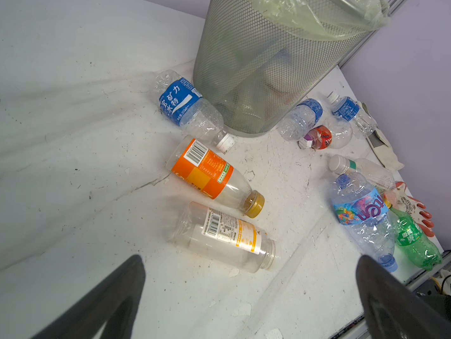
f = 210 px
Please report the distance between the lens and the orange-label bottle at pixel (200, 167).
=> Approx. 30.5 cm
What lateral offset do the fingertips have to make up to be aligned with the orange-label bottle at pixel (200, 167)?
=> Left: 7.1 cm
